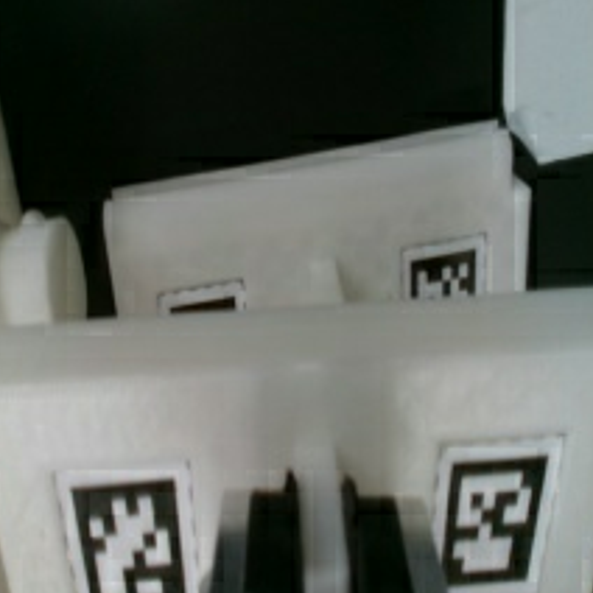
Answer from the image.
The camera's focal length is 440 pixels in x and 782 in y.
How far off is pixel x=440, y=71 from whoever took this picture?
Answer:
13.6 centimeters
the depth at pixel x=510, y=113?
Answer:
13.8 centimeters
i need the depth for pixel x=314, y=130
Answer:
13.7 centimeters
How far back from the lens is pixel x=1, y=138?
Answer:
13.1 centimeters
Not the pixel distance, the real one: how far is pixel x=314, y=130 from pixel x=365, y=113?
Answer:
1.6 centimeters
